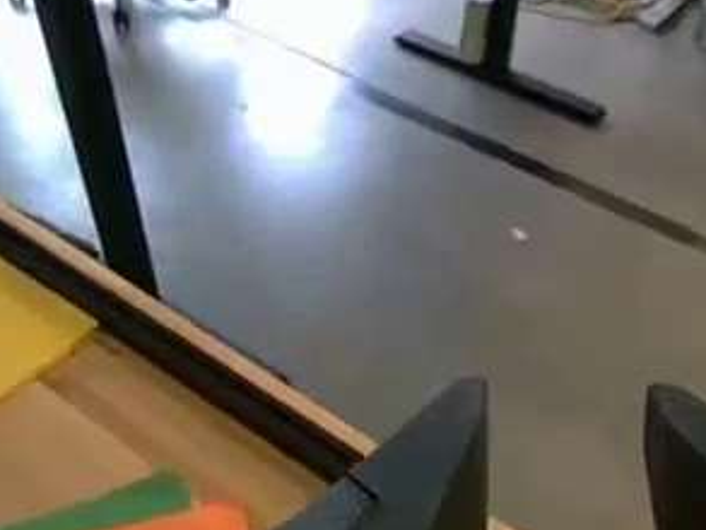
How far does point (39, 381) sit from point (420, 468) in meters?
0.539

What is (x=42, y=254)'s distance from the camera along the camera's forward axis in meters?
0.649

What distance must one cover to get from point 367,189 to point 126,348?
157.0cm

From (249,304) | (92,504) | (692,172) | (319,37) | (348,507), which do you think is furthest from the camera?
(319,37)

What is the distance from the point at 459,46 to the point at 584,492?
5.690ft

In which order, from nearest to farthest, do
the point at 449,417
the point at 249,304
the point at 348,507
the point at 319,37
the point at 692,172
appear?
the point at 348,507 → the point at 449,417 → the point at 249,304 → the point at 692,172 → the point at 319,37

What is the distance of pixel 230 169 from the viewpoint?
85.84 inches

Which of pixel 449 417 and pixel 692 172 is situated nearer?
pixel 449 417

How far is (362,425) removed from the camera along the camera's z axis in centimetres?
153.9

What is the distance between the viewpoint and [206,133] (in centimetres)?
231.0

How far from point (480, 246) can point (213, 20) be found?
1439mm

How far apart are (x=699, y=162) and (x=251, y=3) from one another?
169.3cm

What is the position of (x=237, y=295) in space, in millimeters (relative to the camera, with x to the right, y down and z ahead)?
(-247, 68, 1817)

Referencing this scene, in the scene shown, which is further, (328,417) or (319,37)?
(319,37)

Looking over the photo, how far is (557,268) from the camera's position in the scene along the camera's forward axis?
188.9cm

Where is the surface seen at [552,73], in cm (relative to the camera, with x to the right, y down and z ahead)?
(69.3, -66.4, 264.3)

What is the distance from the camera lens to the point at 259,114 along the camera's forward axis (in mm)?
2393

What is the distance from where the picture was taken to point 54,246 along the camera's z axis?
655mm

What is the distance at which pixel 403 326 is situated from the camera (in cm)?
173.9

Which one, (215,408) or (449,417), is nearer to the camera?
(449,417)

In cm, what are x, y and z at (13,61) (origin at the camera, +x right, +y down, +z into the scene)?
(-99.1, -60.5, 255.8)

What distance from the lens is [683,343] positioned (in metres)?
1.702

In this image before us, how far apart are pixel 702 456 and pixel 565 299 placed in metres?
1.793
